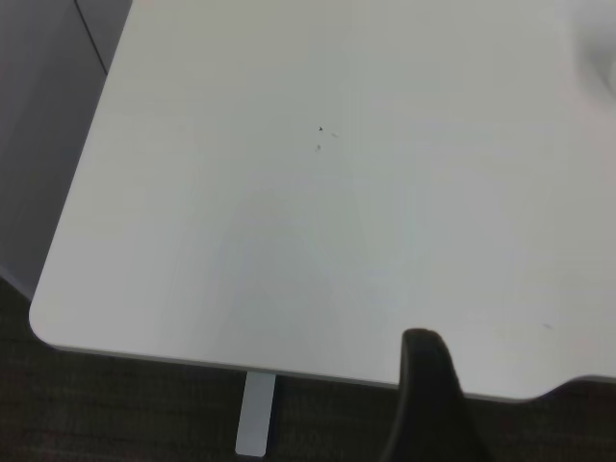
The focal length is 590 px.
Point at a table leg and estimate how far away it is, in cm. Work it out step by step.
Position in the image: (253, 428)
Edges: (241, 412), (269, 416)
Apparent size = sqrt((269 - 241)**2 + (416 - 412)**2) = 28 px
True size ~ 6.7 cm
Depth = focal length * true size / apparent size = 590 * 6.7 / 28 = 141.2 cm
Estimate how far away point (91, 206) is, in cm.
53.9
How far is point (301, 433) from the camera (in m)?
1.37
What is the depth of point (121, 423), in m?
1.39
